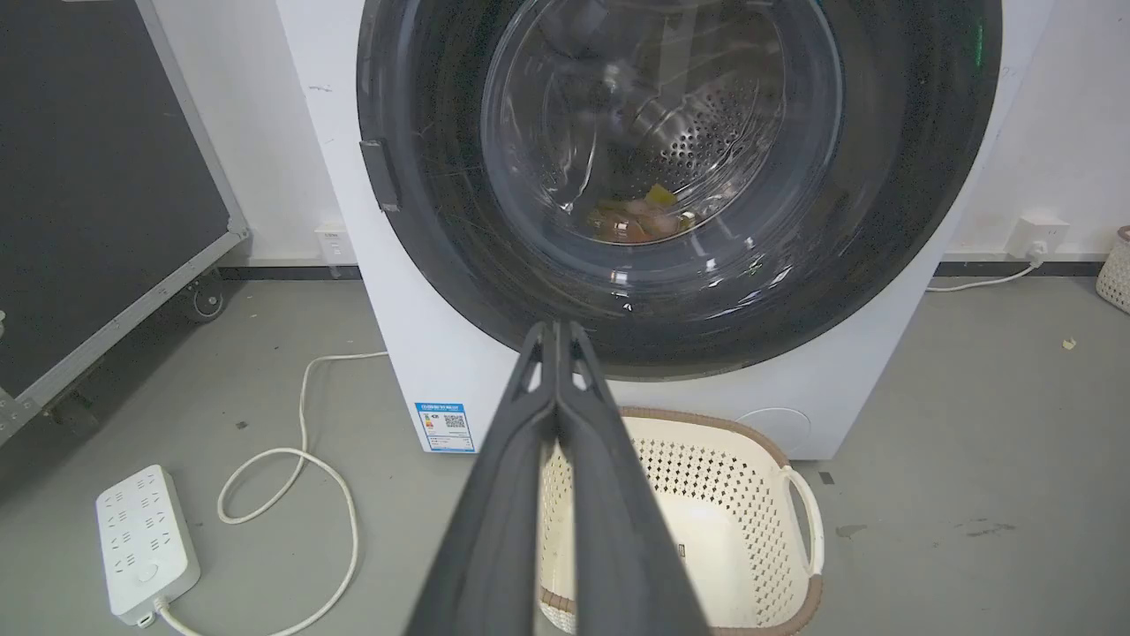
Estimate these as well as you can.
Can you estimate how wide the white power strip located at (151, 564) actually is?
11.8 cm.

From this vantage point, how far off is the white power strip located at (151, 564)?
54.3 cm.

